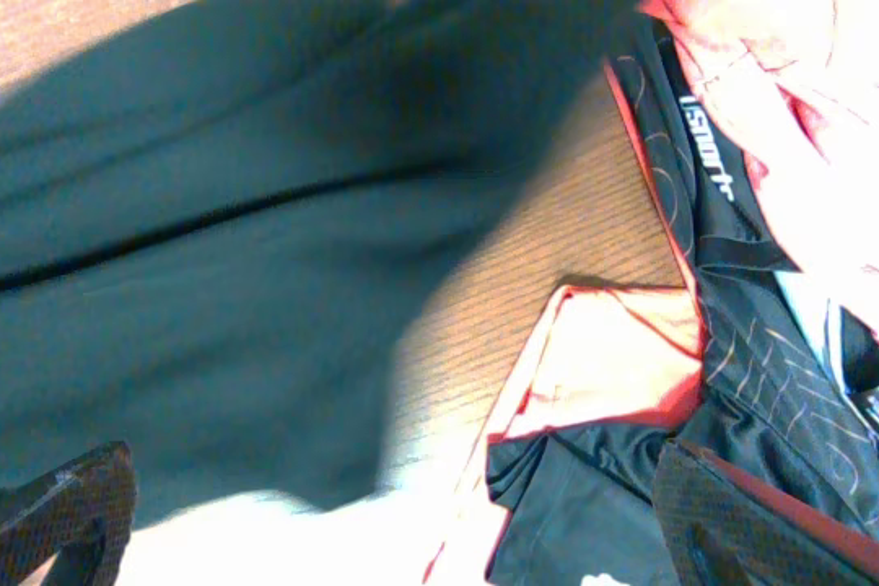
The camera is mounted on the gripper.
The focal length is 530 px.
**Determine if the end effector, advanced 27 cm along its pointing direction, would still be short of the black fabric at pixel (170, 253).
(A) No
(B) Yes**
A

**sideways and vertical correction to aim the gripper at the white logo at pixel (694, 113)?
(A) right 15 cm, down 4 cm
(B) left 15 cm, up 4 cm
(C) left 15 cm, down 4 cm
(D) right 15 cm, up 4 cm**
D

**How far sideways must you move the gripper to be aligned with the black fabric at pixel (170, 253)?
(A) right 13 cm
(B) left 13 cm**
B

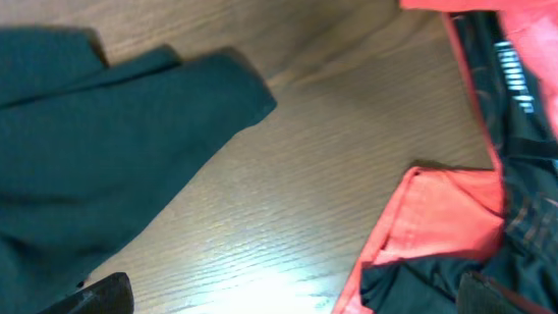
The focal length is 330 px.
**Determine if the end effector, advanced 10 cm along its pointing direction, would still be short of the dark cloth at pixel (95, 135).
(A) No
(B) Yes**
B

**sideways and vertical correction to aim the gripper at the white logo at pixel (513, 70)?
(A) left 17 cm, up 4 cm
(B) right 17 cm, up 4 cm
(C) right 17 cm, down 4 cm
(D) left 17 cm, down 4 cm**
B

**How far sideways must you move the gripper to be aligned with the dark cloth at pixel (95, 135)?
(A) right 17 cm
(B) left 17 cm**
B

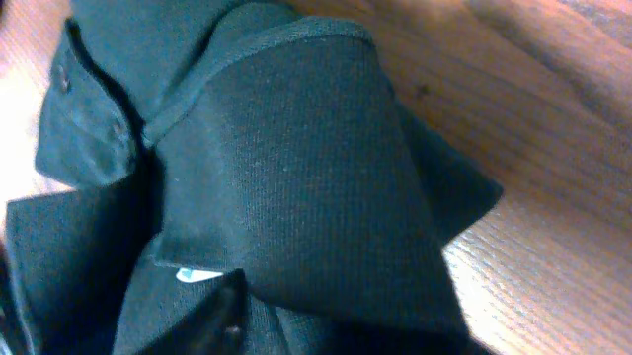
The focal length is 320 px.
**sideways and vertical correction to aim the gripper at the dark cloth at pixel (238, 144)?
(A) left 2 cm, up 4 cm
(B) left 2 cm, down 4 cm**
A

